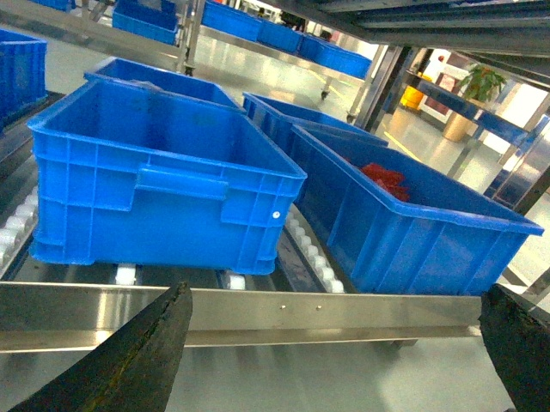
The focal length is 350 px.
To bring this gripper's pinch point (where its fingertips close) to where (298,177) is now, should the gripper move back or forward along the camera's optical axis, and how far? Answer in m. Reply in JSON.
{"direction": "forward", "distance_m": 0.358}

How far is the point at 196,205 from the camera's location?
42.9 cm

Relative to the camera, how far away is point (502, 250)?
623mm

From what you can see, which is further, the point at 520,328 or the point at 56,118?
the point at 56,118

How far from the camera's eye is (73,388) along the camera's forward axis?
0.206 feet

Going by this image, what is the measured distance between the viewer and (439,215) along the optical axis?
52.4 cm

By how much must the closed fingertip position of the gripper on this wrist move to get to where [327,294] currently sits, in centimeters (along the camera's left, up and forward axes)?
(-6.2, -10.5, 43.5)

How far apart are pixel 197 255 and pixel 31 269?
0.196 meters

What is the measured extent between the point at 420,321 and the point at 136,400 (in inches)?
25.49

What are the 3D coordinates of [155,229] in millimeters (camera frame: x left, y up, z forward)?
(162, -21, 434)

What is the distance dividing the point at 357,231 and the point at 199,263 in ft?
0.869

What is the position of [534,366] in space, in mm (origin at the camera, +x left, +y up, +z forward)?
(-57, -35, 77)

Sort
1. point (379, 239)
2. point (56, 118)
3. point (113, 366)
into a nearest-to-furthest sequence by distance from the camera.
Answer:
point (113, 366) → point (56, 118) → point (379, 239)

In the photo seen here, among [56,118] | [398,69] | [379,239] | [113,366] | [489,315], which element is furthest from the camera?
[398,69]

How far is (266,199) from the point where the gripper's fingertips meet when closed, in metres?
0.359

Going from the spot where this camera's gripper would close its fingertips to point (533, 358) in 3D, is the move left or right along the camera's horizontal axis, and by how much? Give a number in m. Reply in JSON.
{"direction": "right", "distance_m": 0.048}

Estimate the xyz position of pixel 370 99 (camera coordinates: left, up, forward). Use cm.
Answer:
(-32.5, 41.9, 126.4)

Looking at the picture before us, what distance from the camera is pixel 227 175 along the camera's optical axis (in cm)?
41.3

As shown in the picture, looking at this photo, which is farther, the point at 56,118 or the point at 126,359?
the point at 56,118

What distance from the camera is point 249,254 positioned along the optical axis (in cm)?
50.2

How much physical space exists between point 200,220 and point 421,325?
46.0cm

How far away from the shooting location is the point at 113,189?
390 millimetres

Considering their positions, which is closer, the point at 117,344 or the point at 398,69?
the point at 117,344

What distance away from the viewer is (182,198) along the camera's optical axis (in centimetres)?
41.6

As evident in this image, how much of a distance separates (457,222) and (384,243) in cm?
12.7

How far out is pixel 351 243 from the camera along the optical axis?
1.965 ft

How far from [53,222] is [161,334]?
39.3 centimetres
